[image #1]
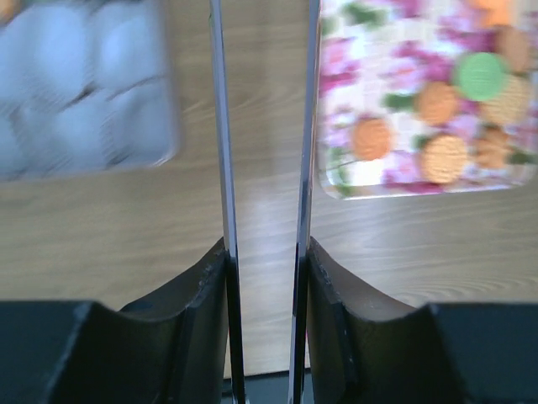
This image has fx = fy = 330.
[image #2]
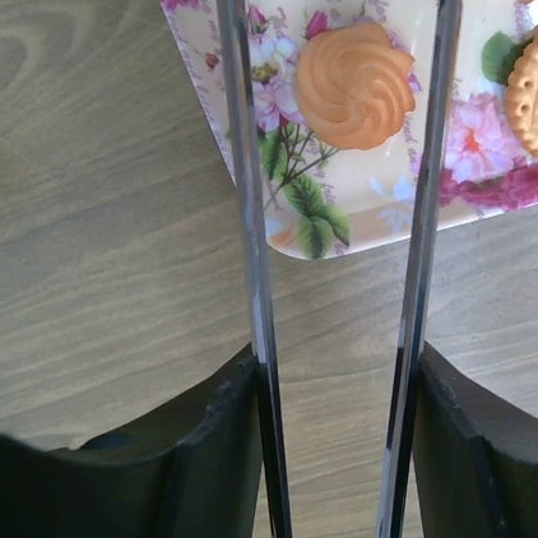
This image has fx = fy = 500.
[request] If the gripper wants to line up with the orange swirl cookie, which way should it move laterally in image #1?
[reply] right
